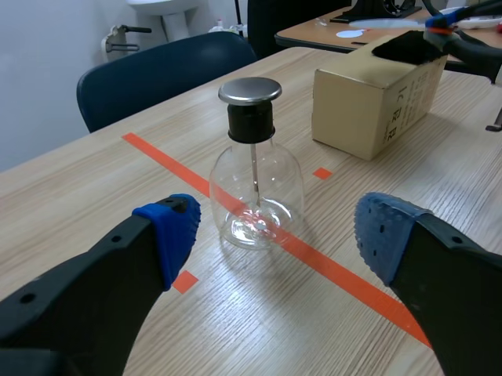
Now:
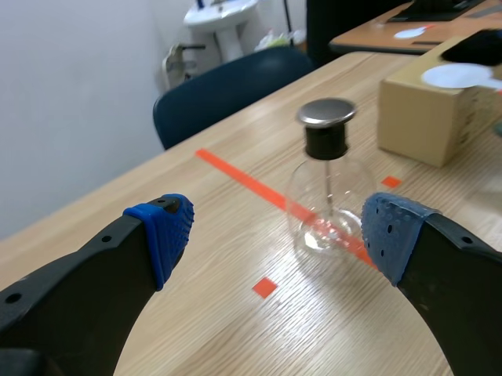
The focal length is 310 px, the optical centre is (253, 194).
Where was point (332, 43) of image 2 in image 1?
[276, 36]
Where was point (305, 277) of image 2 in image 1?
[228, 270]
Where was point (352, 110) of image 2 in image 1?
[279, 89]
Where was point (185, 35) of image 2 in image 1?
[129, 16]
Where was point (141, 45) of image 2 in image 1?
[77, 21]
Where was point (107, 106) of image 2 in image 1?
[32, 84]
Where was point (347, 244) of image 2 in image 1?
[274, 235]
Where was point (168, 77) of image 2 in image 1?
[107, 59]
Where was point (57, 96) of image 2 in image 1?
out of view
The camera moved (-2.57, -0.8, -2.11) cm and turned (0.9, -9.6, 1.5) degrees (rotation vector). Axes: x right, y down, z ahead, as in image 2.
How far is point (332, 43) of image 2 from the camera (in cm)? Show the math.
Same point in image 1: (276, 36)
Lens distortion: small
With the camera's turn undone = (276, 36) rotated by (-0.9, 9.6, -1.5) degrees = (325, 37)
Shift in x = 325 − 332 = -7 px, too small to triangulate
Estimated depth ≈ 91.8 cm
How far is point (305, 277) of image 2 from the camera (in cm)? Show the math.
Same point in image 1: (228, 270)
Lens distortion: small
With the camera's turn undone = (228, 270) rotated by (-0.9, 9.6, -1.5) degrees = (282, 275)
Shift in x = 282 − 305 = -23 px
Pixels from centre = 282 − 253 = 29 px
Depth = (focal length × move right − pixels from centre × move ahead) ÷ shift = (310 × (-2.57) − 29 × (-2.11)) ÷ (-23) = (-796.7 − (-61.19)) ÷ (-23) = -735.51 ÷ (-23) = 32.0 cm
